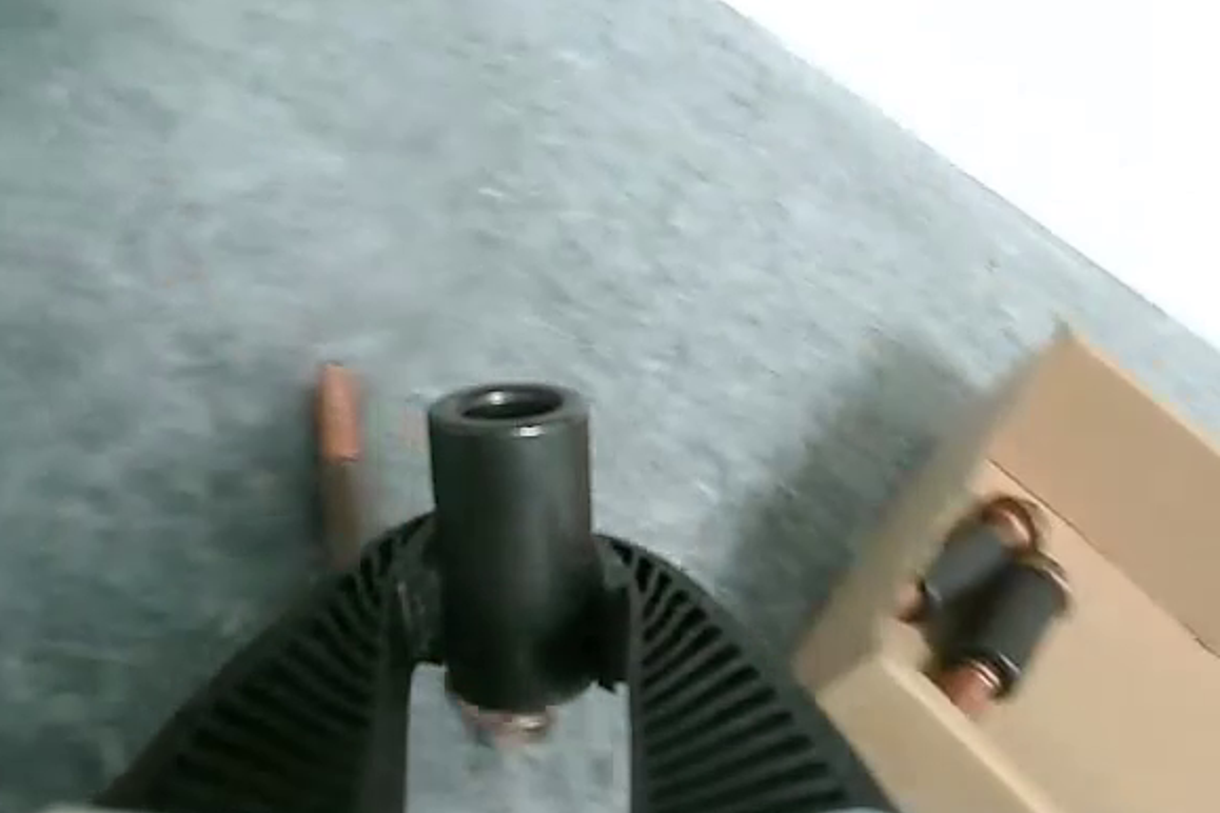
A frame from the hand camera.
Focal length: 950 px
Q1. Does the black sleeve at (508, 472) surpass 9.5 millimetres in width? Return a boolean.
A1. True

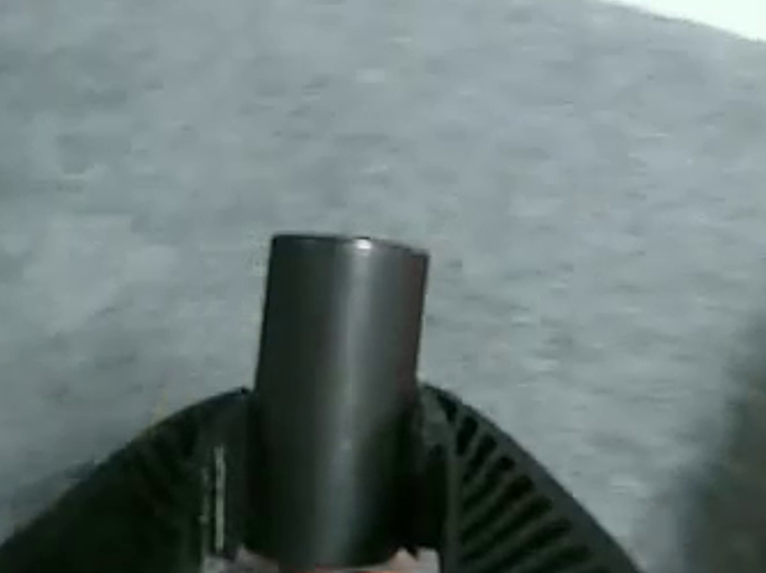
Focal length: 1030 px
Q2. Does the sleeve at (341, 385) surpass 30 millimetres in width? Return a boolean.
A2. False

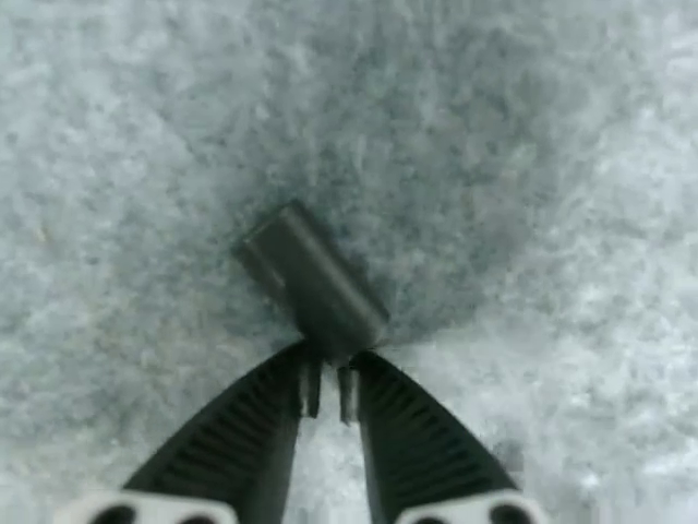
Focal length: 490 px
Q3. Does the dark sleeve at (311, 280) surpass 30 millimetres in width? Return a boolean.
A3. False

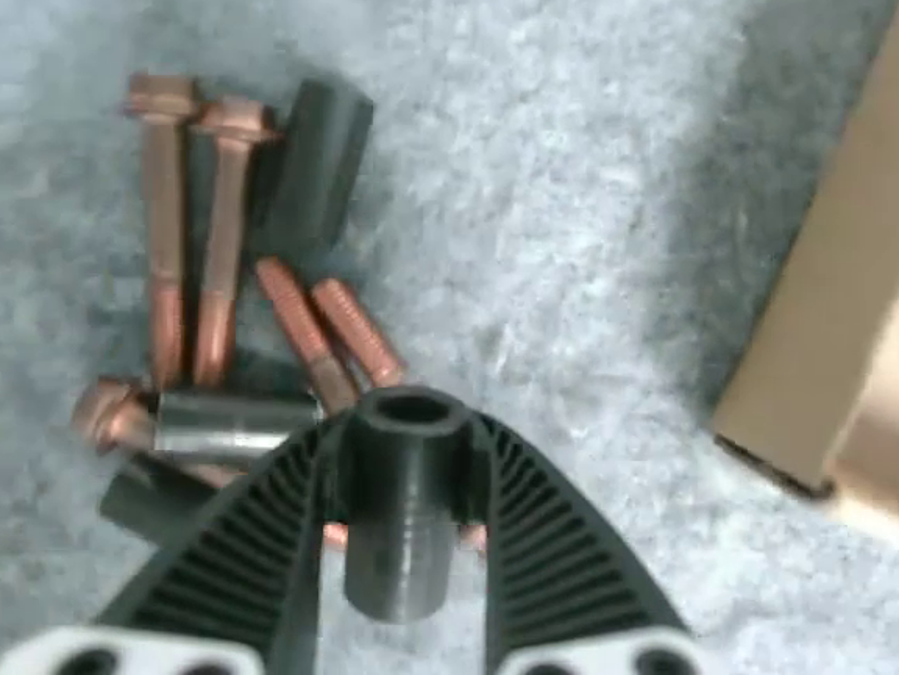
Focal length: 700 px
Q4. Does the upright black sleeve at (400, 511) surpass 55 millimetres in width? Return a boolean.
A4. False

